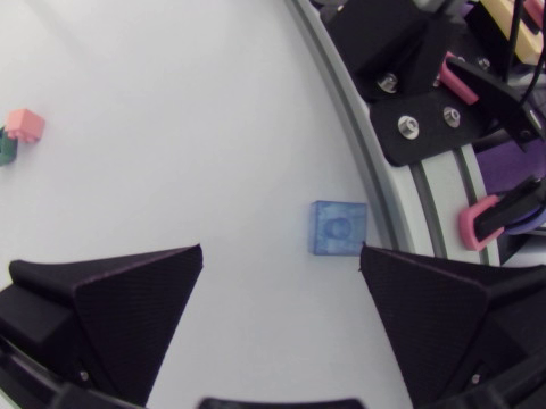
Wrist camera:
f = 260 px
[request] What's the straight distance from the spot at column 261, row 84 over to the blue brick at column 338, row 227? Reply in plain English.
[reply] The estimated distance from the blue brick at column 338, row 227 to the spot at column 261, row 84 is 11.4 cm.
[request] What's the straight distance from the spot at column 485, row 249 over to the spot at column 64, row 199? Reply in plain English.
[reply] The estimated distance from the spot at column 64, row 199 to the spot at column 485, row 249 is 31.7 cm.
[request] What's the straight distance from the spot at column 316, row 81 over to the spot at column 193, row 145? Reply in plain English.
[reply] The estimated distance from the spot at column 193, row 145 to the spot at column 316, row 81 is 10.2 cm.
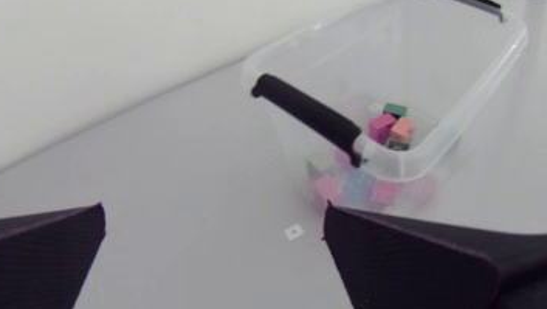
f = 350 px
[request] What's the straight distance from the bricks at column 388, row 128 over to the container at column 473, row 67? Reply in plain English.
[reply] The estimated distance from the container at column 473, row 67 to the bricks at column 388, row 128 is 14.1 cm.
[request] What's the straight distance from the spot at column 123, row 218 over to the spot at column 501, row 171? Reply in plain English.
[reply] The estimated distance from the spot at column 501, row 171 to the spot at column 123, row 218 is 50.0 cm.
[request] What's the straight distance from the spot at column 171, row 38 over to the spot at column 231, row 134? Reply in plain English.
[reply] The estimated distance from the spot at column 231, row 134 to the spot at column 171, row 38 is 21.4 cm.
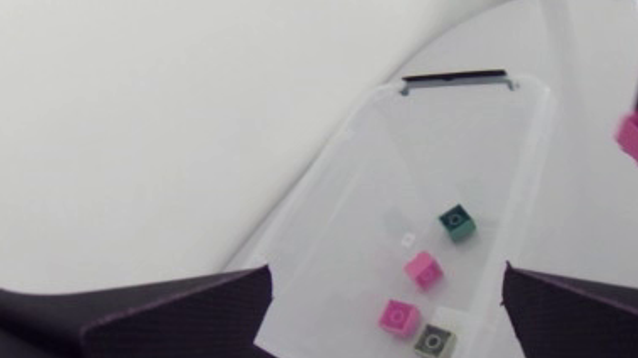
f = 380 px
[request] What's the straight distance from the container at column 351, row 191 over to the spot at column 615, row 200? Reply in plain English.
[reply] The estimated distance from the spot at column 615, row 200 to the container at column 351, row 191 is 29.2 cm.
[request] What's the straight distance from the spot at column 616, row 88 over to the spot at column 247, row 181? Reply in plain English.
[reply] The estimated distance from the spot at column 247, row 181 to the spot at column 616, row 88 is 59.8 cm.
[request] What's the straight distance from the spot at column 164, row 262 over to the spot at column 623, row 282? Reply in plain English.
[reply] The estimated distance from the spot at column 623, row 282 to the spot at column 164, row 262 is 59.5 cm.
